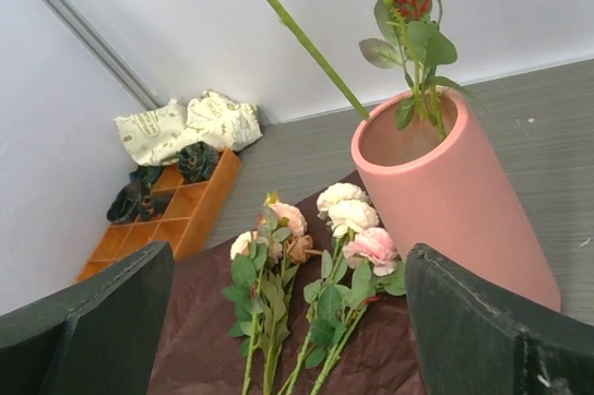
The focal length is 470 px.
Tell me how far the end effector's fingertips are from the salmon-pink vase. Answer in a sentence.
It's 0.194 m.
